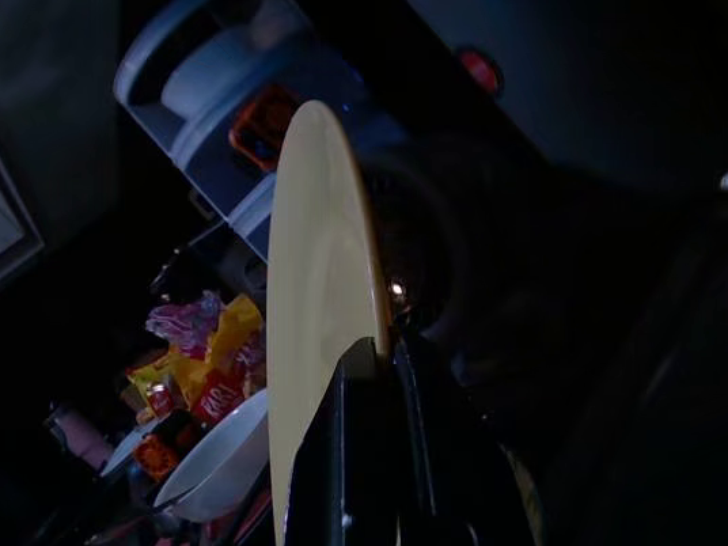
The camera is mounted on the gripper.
deeper object, pixel (x=323, y=247) vs pixel (x=283, y=318):
Pixel (x=283, y=318).
dist pixel (x=283, y=318) to pixel (x=253, y=296):
57.4 cm.
distance from camera to pixel (x=253, y=296):
79.8 cm.
closest to lens, pixel (x=319, y=253) or pixel (x=283, y=429):
Pixel (x=319, y=253).
pixel (x=284, y=242) z distance from camera:
23.3 cm.
lens-to-pixel (x=306, y=136) distance:
19.4 cm.
